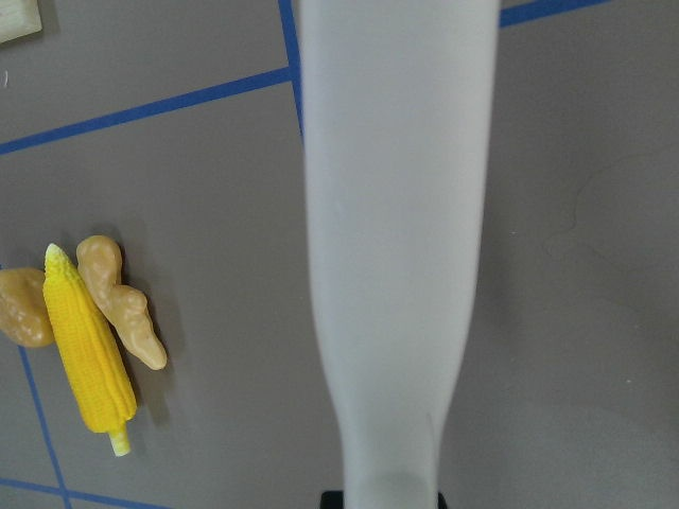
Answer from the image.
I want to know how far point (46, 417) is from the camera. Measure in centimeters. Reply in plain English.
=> From the viewpoint of this photo, point (46, 417) is 56.0 cm away.
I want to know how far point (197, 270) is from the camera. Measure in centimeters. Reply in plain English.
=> From the viewpoint of this photo, point (197, 270) is 42.7 cm away.
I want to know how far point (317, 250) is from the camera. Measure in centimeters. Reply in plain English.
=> From the viewpoint of this photo, point (317, 250) is 15.6 cm away.
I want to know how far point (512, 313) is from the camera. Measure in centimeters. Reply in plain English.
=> From the viewpoint of this photo, point (512, 313) is 33.3 cm away.
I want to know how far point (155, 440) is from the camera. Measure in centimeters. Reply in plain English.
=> From the viewpoint of this photo, point (155, 440) is 49.9 cm away.
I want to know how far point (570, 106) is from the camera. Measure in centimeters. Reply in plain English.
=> From the viewpoint of this photo, point (570, 106) is 29.1 cm away.
